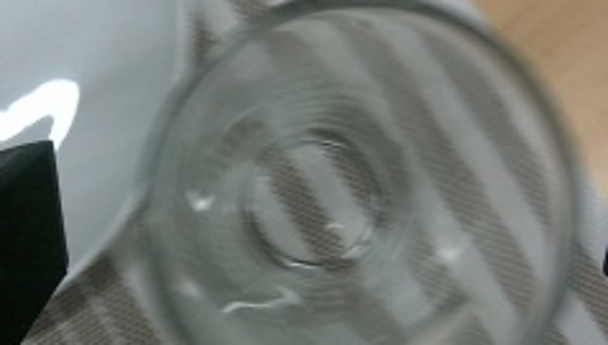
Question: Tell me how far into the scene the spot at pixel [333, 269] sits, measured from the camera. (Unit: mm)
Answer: ~187mm

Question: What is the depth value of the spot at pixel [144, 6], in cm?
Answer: ~17.6cm

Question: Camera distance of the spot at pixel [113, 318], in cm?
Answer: ~18.4cm

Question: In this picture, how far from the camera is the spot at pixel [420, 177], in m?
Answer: ~0.189m

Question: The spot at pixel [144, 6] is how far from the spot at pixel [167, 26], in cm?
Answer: ~1.2cm

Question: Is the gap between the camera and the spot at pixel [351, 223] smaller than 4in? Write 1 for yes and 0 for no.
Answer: 0

